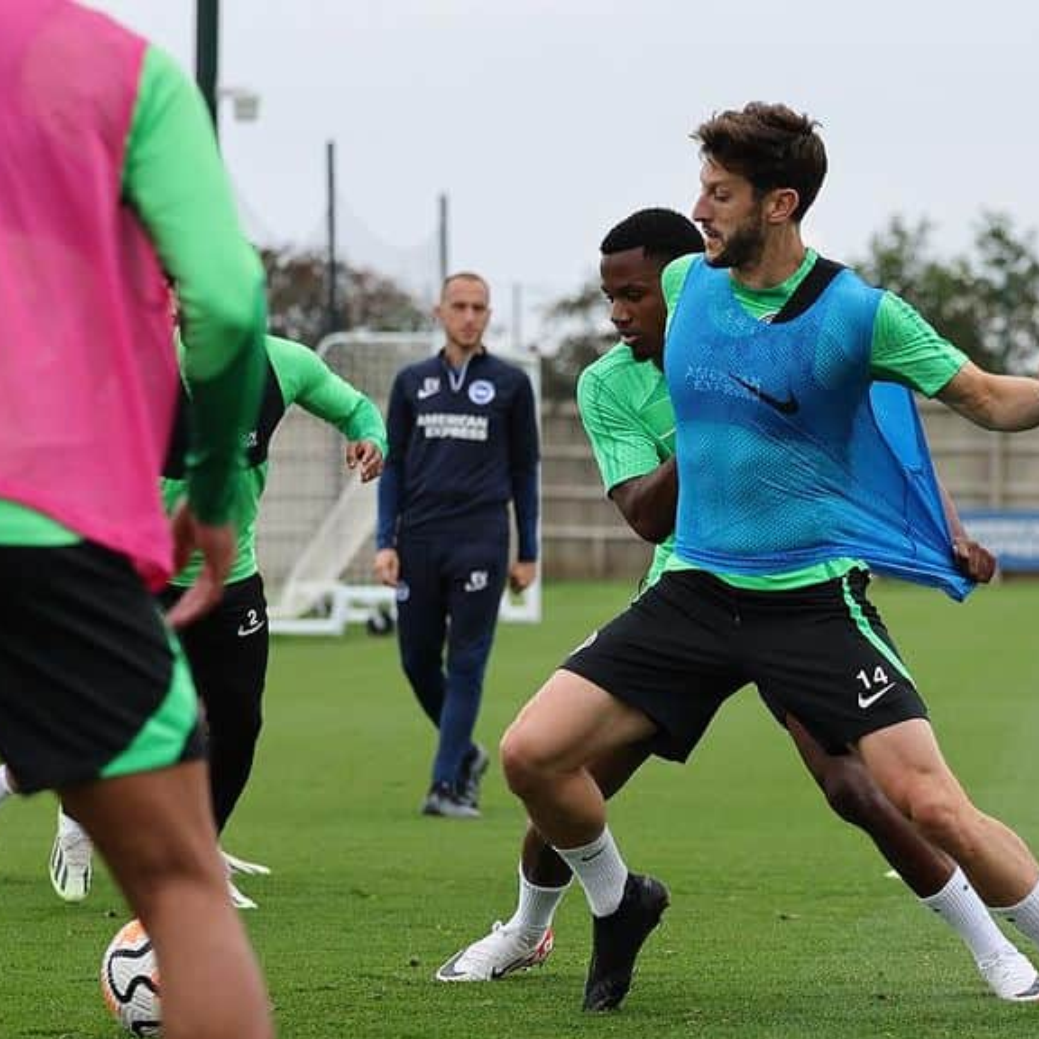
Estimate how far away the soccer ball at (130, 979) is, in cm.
597.3
